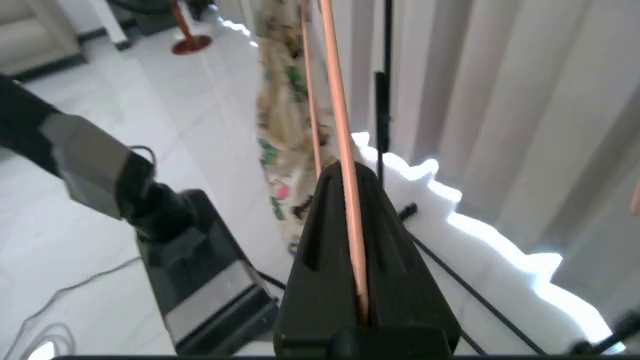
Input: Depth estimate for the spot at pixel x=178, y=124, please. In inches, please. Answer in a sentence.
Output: The camera is separated from the spot at pixel x=178, y=124 by 86.1 in.
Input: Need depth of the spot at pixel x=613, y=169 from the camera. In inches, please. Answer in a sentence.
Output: The range from the camera to the spot at pixel x=613, y=169 is 33.4 in.
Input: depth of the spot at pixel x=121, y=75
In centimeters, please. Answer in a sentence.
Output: The z-distance from the camera to the spot at pixel x=121, y=75 is 285.4 cm.
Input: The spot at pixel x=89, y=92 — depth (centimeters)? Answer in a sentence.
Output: The spot at pixel x=89, y=92 has a depth from the camera of 276.2 cm.
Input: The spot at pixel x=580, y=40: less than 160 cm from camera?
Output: Yes.
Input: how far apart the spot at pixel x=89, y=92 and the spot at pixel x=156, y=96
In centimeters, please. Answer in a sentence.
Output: The 3D distance between the spot at pixel x=89, y=92 and the spot at pixel x=156, y=96 comes to 78.5 cm.
